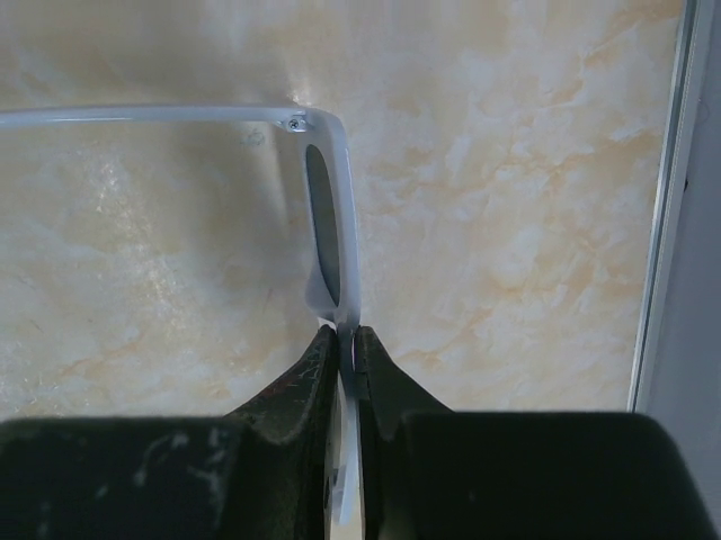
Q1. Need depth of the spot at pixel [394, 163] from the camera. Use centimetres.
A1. Approximately 15.7 cm.

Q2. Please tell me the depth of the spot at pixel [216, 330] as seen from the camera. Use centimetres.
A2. Approximately 16.2 cm.

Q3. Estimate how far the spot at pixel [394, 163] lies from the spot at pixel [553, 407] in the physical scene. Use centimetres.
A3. Approximately 17.1 cm.

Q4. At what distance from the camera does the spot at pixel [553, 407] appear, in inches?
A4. Approximately 9.6 in.

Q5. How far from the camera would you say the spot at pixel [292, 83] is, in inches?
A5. Approximately 5.4 in.

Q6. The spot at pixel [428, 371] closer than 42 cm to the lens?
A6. Yes.

